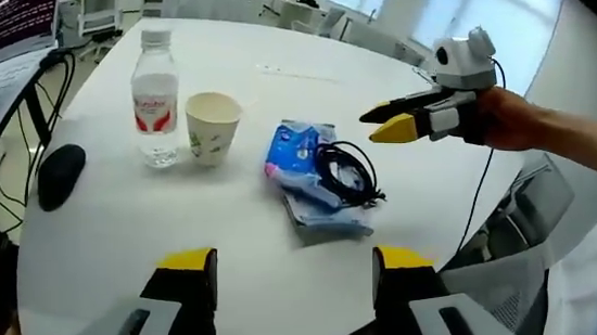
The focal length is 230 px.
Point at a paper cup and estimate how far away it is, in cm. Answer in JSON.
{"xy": [213, 113], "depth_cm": 27.2}
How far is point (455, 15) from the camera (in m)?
1.895
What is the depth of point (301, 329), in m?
0.171
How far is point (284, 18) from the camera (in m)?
3.162
